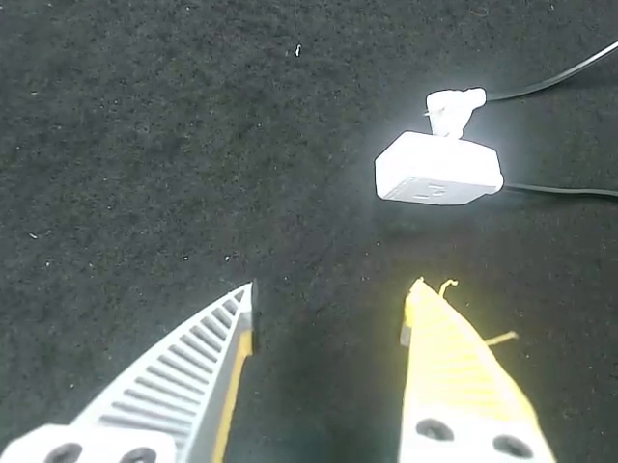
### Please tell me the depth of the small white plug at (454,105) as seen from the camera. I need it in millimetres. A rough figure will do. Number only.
215

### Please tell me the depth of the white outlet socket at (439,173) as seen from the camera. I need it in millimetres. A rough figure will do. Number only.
185

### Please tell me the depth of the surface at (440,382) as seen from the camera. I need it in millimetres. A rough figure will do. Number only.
89

